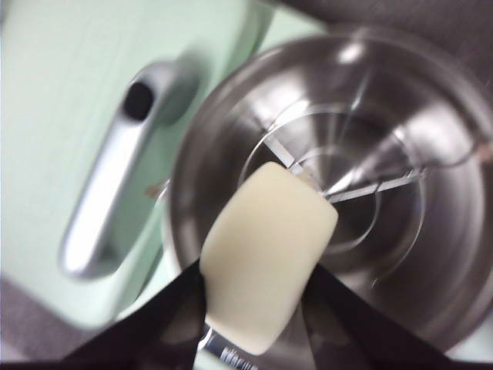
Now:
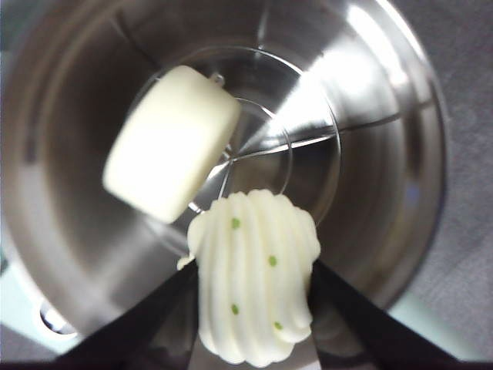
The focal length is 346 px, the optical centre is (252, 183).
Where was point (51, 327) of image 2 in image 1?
hidden
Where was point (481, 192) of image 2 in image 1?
out of view
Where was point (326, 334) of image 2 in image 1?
on the gripper
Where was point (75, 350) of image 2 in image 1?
on the gripper
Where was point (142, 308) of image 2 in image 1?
on the gripper
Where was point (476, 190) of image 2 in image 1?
out of view
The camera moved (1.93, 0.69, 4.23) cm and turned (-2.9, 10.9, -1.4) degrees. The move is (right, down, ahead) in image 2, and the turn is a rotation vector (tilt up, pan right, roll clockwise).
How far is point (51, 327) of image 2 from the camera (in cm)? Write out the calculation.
Same point in image 1: hidden, so can't triangulate
Estimated depth ≈ 21.9 cm
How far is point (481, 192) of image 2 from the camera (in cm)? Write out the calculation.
Same point in image 1: out of view, so can't triangulate
Estimated depth ≈ 25.7 cm
